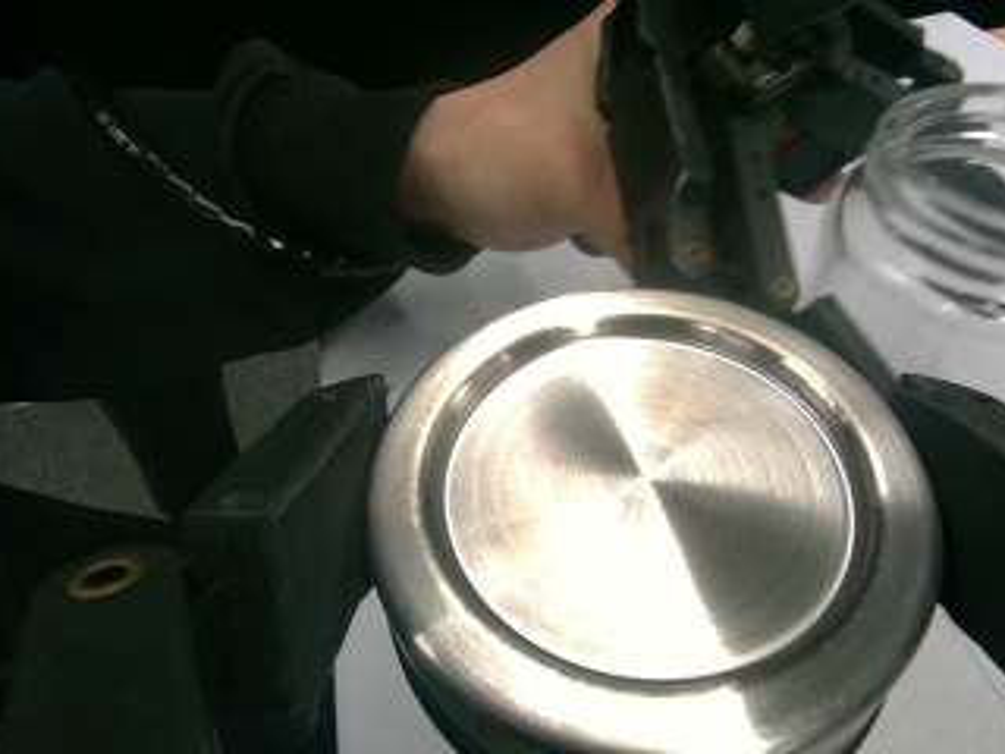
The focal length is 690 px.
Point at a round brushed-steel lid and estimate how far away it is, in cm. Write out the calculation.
Position in the image: (651, 510)
Edges: (372, 523), (937, 523)
Apparent span = 937 - 372 = 565 px
True span ~ 6.3 cm
Distance = focal length * true span / apparent span = 690 * 6.3 / 565 = 7.7 cm
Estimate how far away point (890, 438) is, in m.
0.08
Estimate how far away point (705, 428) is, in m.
0.08
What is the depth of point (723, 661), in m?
0.07
